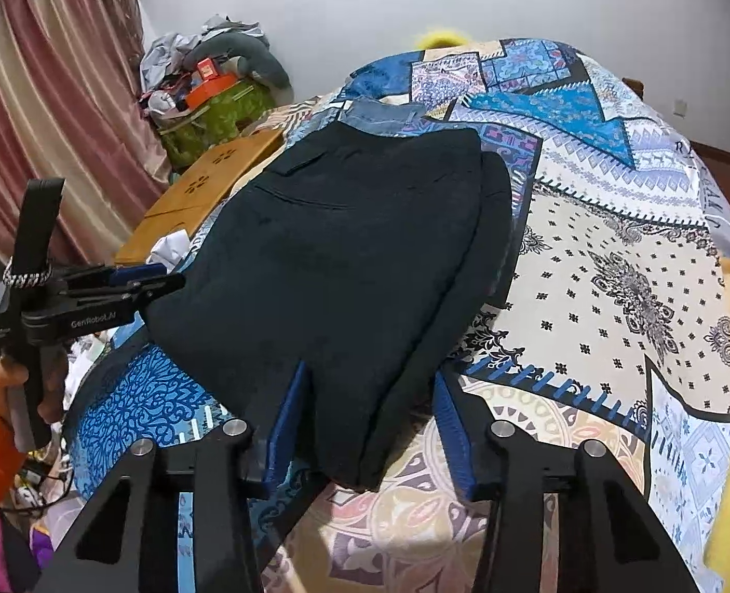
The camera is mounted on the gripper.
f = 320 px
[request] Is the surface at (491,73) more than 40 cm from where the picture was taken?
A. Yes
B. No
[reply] A.
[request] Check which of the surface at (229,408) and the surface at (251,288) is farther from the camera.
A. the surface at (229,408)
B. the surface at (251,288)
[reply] B.
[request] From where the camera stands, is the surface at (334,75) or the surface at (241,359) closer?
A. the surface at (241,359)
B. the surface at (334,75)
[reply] A.
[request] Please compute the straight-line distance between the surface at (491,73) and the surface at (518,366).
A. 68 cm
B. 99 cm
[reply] A.
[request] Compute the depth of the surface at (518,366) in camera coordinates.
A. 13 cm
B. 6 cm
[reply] A.
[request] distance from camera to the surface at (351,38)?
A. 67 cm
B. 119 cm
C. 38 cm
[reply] B.
